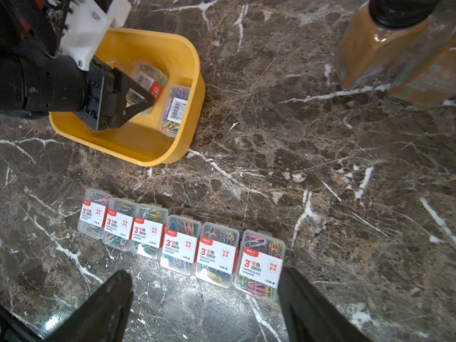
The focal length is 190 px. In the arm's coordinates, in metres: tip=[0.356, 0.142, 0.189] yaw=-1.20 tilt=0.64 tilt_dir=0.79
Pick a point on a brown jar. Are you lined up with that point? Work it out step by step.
Brown jar: at (377, 56)
Spot straight below the gripper: (244, 225)
Gap right in the image ≈ 0.132 m
Gap up in the image ≈ 0.158 m
Image right, in the arm's axes = (cos(yaw), sin(yaw)) = (cos(-1.20), sin(-1.20)) = (0.362, -0.932)
Image up, in the arm's axes = (-sin(yaw), cos(yaw)) = (0.932, 0.362)
Move = gap right × image right + gap up × image up = 0.132 × (0.362, -0.932) + 0.158 × (0.932, 0.362) = (0.195, -0.066) m
Goal = tip + move = (0.356, 0.142) + (0.195, -0.066) = (0.551, 0.076) m
Distance to move = √(0.195² + (-0.066)²) = 0.206 m
Lined up (within 0.02 m)? 0.206 ≥ 0.02, so no
